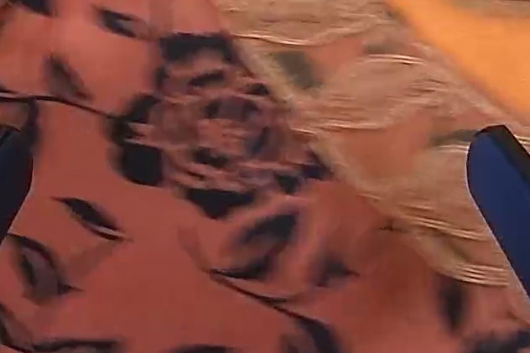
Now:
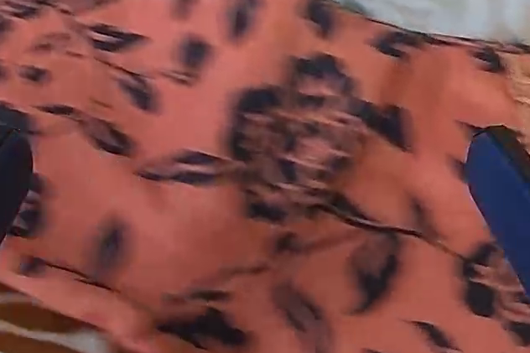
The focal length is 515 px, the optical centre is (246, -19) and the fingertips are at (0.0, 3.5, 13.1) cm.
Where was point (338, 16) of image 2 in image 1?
out of view
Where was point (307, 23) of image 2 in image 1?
out of view
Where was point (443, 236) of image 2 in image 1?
[89, 96]
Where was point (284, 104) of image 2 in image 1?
out of view
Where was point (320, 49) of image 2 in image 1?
out of view
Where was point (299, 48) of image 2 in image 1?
out of view
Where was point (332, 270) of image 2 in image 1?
out of view
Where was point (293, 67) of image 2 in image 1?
out of view
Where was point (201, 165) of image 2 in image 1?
out of view
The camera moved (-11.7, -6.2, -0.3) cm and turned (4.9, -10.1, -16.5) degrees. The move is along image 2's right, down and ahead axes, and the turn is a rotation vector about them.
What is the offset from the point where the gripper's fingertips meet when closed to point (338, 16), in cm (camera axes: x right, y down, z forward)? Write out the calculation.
Match in image 1: out of view, so can't triangulate
Estimated depth ≈ 24.0 cm
Right of the camera = (x - centre x) · depth / focal length = (338 - 246) · 24.0 / 515 = 4.3 cm
Down from the camera = (y - centre y) · depth / focal length = (16 - (-19)) · 24.0 / 515 = 1.6 cm
Offset = (right, down, depth) - fingertips = (4.3, 1.6, 24.0) - (0.0, 3.5, 13.1) = (4.3, -1.9, 10.9) cm
Between the fingers? no
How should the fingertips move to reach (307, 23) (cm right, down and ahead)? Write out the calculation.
Match in image 1: out of view, so can't triangulate
Estimated depth ≈ 23.4 cm
Right of the camera = (x - centre x) · depth / focal length = (307 - 246) · 23.4 / 515 = 2.8 cm
Down from the camera = (y - centre y) · depth / focal length = (23 - (-19)) · 23.4 / 515 = 1.9 cm
Offset = (right, down, depth) - fingertips = (2.8, 1.9, 23.4) - (0.0, 3.5, 13.1) = (2.8, -1.6, 10.3) cm
Between the fingers? no
